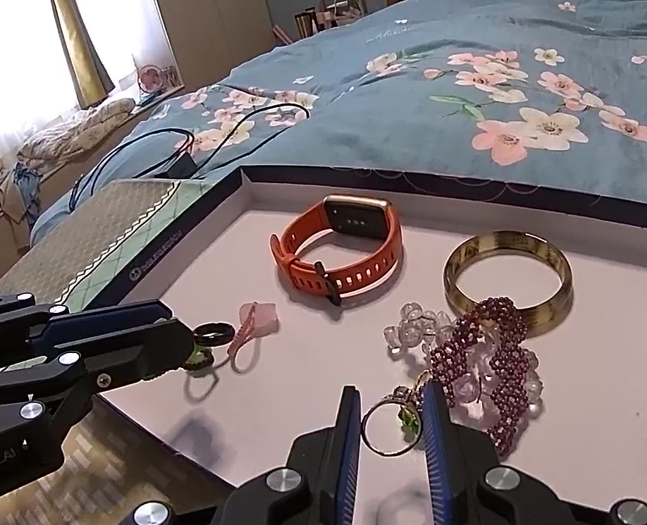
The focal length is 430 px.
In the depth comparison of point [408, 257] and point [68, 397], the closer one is point [68, 397].
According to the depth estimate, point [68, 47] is 192.3 centimetres from the camera.
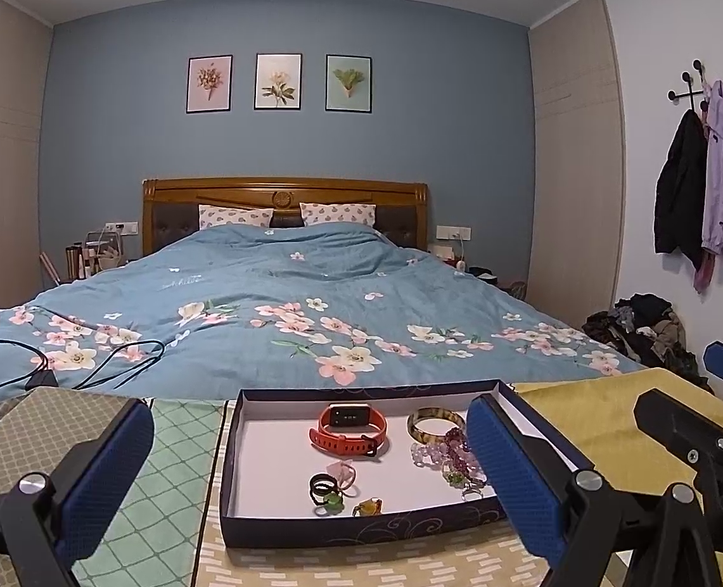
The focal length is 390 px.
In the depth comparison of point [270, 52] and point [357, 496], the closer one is point [357, 496].
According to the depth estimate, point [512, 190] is 258.6 centimetres from the camera.
